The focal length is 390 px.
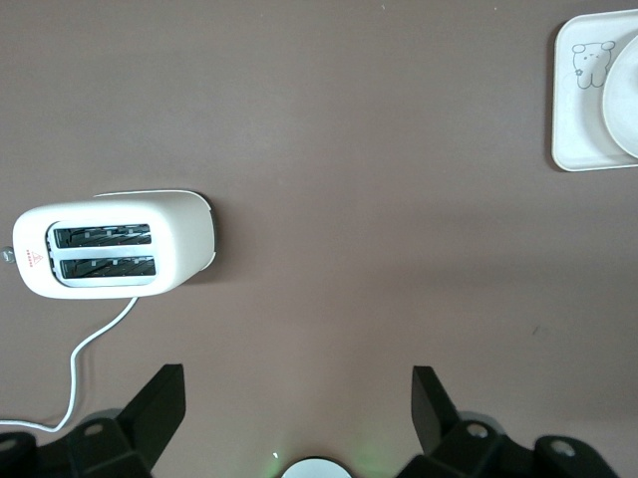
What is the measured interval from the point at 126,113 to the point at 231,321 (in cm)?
38.1

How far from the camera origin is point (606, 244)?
0.62m

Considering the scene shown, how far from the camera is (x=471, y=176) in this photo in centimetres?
60.9

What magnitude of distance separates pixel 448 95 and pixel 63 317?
75.1 cm

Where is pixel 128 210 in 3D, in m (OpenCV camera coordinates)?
(-0.241, -0.041, 0.478)

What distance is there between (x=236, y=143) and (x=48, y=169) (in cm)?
32.0

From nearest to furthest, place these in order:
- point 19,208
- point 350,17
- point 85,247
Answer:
point 85,247 → point 350,17 → point 19,208

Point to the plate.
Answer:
(625,100)

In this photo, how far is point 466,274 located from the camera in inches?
25.12

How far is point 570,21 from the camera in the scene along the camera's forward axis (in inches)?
21.98

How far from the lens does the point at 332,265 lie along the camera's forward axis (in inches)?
25.35

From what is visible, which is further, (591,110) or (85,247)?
(591,110)

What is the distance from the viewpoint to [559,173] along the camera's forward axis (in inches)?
23.72

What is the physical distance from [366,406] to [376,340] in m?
0.13

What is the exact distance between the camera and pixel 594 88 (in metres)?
0.57

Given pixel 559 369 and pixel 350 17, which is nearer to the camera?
pixel 350 17

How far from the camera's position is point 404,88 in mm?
588

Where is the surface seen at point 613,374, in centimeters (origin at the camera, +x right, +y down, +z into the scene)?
(50.2, 22.7, 66.0)
